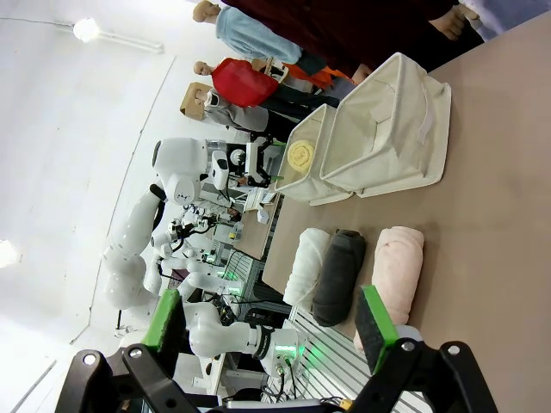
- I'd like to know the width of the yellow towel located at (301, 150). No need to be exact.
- 67mm
